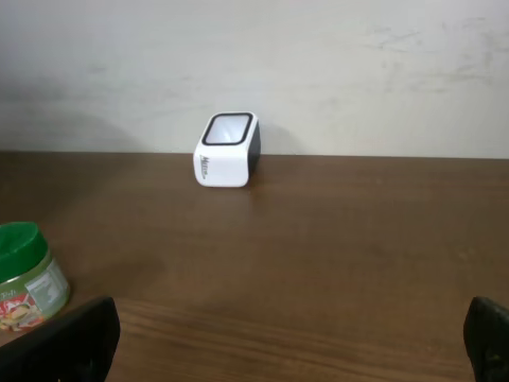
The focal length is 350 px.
Which direction and how far sideways to align the fingertips with the green-lidded jar at (x=7, y=270)?
[A] right: 0.241 m
[B] left: 0.241 m
B
Tell me the along-axis distance from the gripper's tips to the green-lidded jar at (x=7, y=270).
[A] 0.080 m
[B] 0.164 m
B
